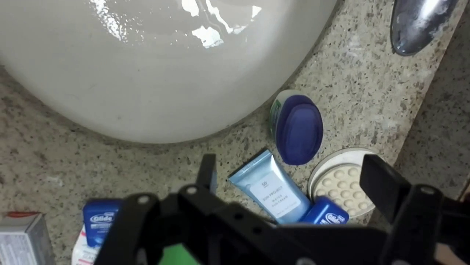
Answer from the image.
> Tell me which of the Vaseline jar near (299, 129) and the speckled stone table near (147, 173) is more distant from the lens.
I think the speckled stone table.
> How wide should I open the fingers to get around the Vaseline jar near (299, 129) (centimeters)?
Just about 4.0 cm.
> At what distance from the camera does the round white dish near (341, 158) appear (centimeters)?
About 26.9 cm.
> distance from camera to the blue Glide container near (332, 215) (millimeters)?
I'd say 270 mm.
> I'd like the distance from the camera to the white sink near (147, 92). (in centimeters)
The depth is 24.8 cm.
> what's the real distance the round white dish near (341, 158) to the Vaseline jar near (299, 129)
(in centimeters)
About 9.3 cm.
